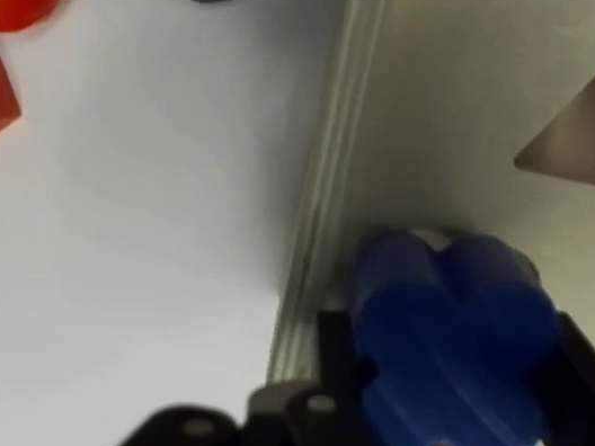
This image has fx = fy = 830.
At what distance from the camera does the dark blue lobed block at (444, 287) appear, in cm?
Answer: about 16.1 centimetres
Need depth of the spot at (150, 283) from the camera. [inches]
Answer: about 13.0 inches
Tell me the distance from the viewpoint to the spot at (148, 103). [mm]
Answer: about 315 millimetres
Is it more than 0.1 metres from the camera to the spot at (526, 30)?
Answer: yes
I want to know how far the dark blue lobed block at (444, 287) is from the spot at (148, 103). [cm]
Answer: about 18.6 centimetres
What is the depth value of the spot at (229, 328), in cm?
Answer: about 33.3 centimetres
